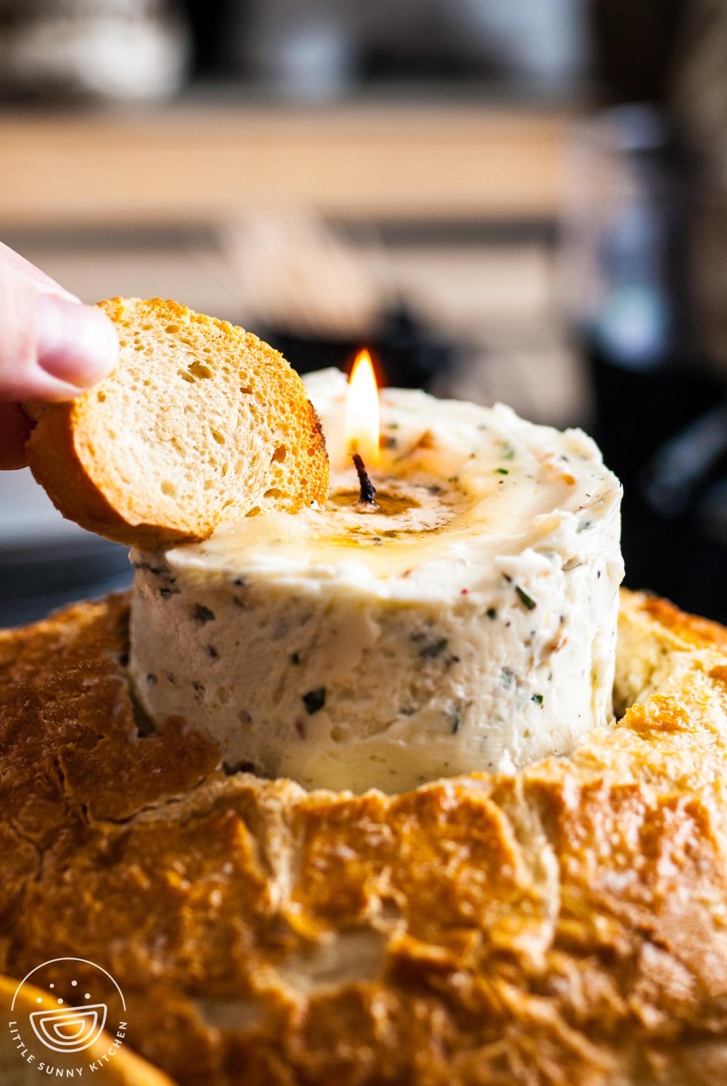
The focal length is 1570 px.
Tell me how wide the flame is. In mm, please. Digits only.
5
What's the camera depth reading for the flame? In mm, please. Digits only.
244
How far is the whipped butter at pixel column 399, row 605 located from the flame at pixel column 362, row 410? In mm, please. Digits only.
47
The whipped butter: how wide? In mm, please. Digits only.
69
